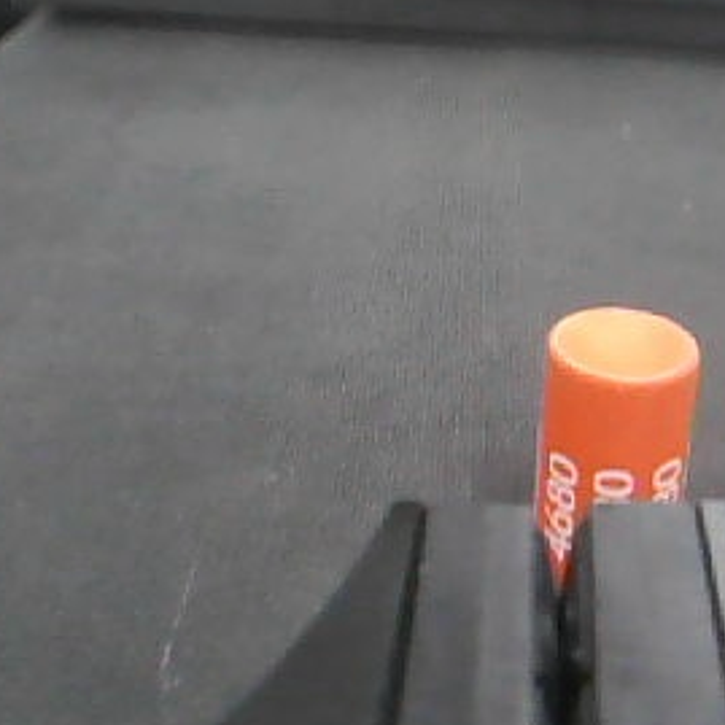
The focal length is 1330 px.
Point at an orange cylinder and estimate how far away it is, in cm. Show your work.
Position in the image: (623, 365)
Opposite edges: (541, 441), (689, 455)
Apparent size = sqrt((689 - 541)**2 + (455 - 441)**2) = 149 px
Physical size ~ 4.2 cm
Depth = focal length * physical size / apparent size = 1330 * 4.2 / 149 = 37.5 cm
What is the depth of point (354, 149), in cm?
72.0
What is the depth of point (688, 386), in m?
0.374
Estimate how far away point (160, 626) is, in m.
0.373
